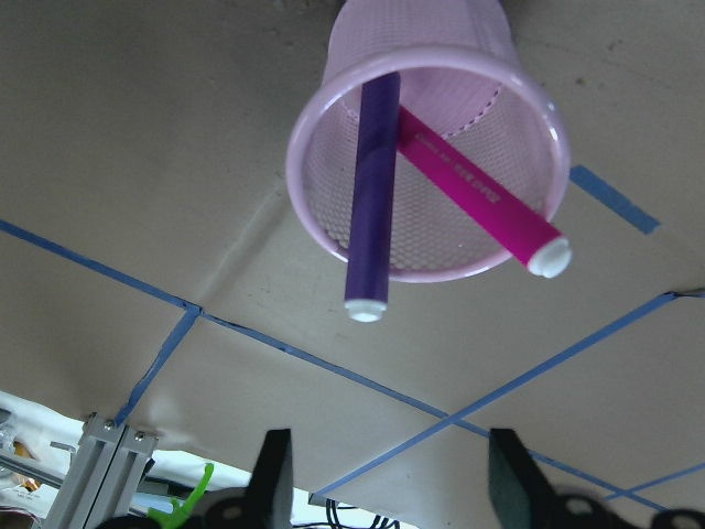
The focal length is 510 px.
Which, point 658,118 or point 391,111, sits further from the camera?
point 658,118

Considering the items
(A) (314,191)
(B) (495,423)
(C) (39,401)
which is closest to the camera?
(A) (314,191)

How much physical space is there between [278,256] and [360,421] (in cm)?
21.5

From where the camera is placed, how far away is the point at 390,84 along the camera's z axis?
0.647ft

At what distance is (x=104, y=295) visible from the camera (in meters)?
0.37

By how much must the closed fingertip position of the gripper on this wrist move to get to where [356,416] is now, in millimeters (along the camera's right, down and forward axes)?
(-12, 80, 306)

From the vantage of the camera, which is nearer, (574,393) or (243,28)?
(243,28)

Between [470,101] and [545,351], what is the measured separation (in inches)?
8.51

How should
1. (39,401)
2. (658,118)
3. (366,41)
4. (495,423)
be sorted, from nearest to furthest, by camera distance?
(366,41)
(658,118)
(495,423)
(39,401)

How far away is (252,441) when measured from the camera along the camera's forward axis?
0.52 m

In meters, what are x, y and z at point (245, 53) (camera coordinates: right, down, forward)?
(-0.052, -0.098, 0.237)

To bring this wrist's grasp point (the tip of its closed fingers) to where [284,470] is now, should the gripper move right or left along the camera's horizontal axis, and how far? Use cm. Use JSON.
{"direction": "left", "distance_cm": 3.0}

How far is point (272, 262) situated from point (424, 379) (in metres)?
0.17

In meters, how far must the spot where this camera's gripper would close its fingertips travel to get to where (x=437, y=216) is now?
0.10

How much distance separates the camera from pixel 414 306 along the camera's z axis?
35.5 cm

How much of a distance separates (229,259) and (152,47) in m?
0.14

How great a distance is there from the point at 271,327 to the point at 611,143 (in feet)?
0.84

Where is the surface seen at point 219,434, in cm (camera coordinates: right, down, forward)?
(-13.8, 17.1, 51.3)

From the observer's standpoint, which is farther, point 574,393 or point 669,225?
point 574,393

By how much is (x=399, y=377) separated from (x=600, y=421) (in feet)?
0.61

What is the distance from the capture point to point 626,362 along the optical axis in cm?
38.2

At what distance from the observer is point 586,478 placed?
0.53 m

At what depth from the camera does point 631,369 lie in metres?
0.39

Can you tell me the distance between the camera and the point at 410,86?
0.24m

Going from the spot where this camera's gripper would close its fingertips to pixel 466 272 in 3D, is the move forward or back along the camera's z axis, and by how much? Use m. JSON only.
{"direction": "forward", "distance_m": 0.030}

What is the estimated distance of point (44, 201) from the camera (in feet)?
1.02

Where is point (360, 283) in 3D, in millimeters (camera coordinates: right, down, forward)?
(1, 7, 176)
